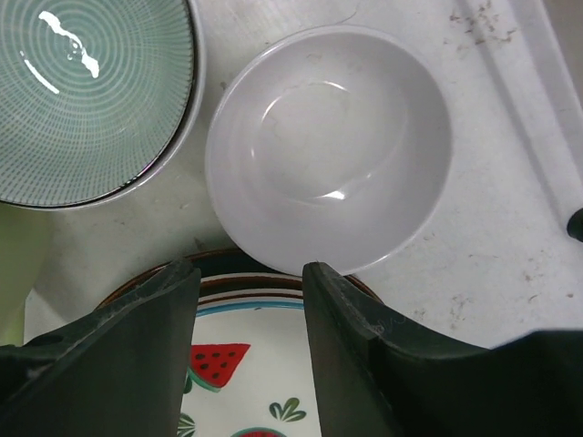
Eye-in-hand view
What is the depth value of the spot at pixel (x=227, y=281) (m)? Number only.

0.184

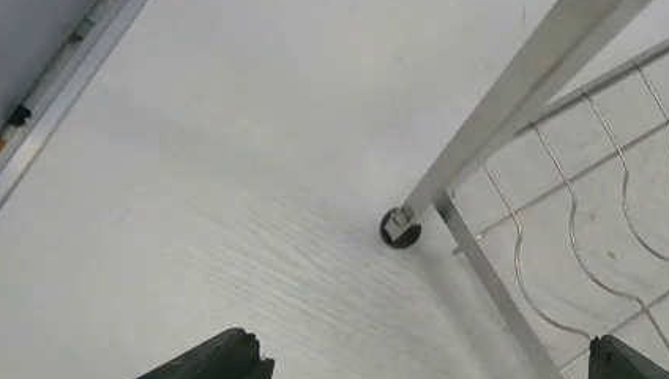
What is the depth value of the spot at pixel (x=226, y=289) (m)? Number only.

0.379

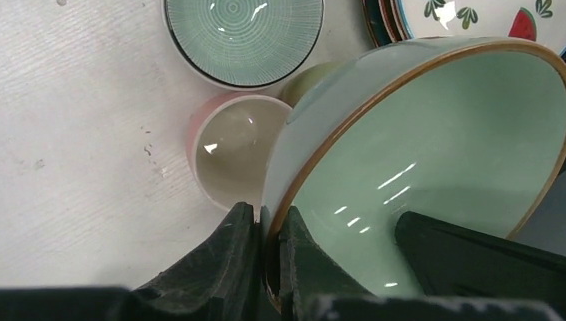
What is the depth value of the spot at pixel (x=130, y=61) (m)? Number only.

0.347

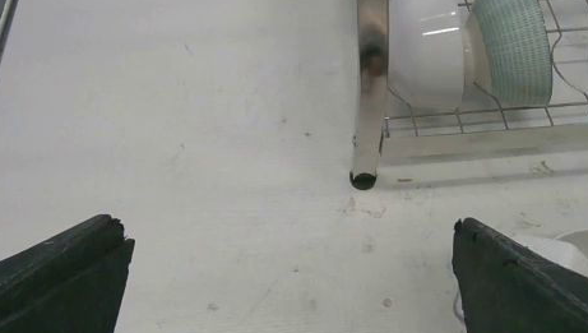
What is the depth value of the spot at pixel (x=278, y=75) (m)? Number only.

0.543

